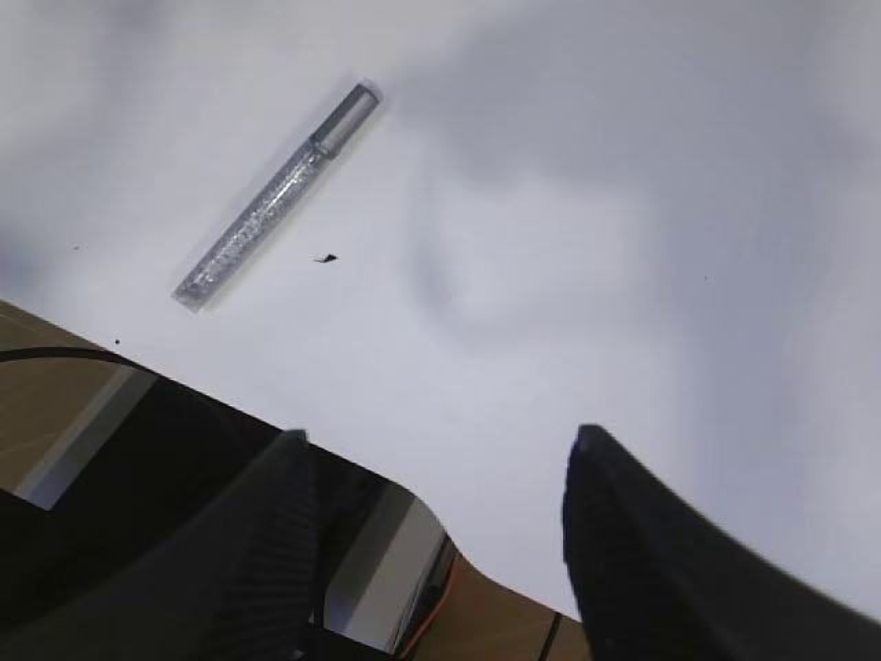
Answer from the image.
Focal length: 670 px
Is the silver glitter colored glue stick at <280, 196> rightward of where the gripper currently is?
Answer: No.
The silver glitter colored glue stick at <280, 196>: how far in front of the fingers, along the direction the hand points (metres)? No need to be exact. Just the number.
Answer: 0.19
